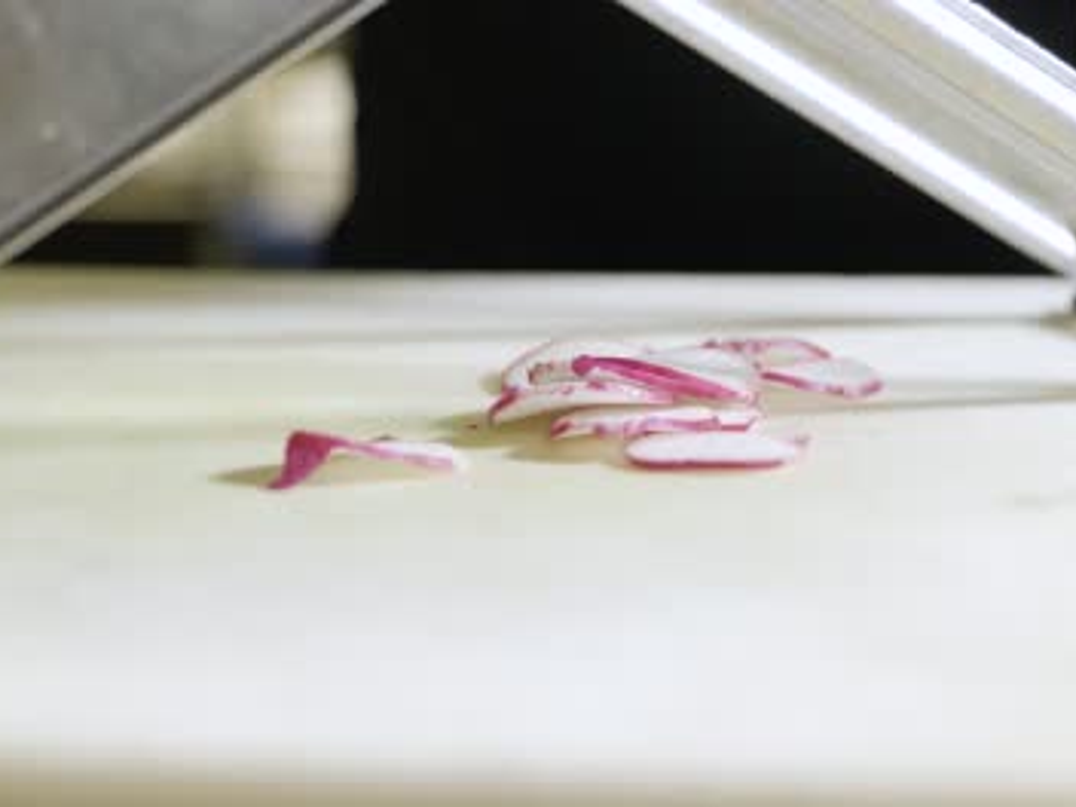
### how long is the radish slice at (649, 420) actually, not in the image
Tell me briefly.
3.2 centimeters or so.

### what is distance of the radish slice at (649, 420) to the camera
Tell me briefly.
Close to 42.6 centimeters.

